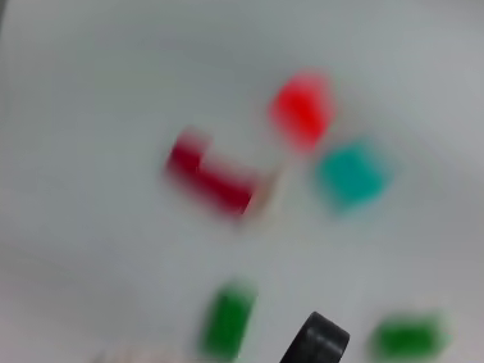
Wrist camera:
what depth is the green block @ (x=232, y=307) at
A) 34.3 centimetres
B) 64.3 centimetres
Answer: A
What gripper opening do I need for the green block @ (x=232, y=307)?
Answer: 1.7 centimetres
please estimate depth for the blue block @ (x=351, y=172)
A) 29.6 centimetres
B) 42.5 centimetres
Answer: B
